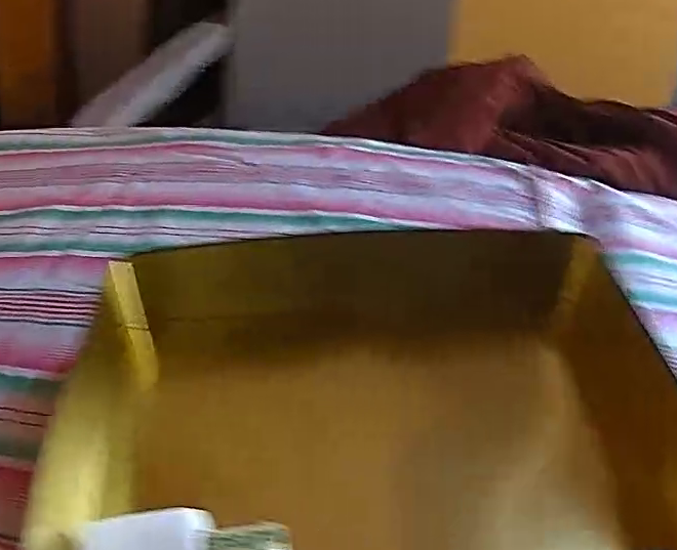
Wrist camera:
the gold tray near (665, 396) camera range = 26.2 cm
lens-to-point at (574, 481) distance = 27.2 cm
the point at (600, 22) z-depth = 90.0 cm
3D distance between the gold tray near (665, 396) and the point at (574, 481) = 6.0 cm
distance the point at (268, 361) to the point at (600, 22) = 84.7 cm
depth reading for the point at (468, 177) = 51.7 cm
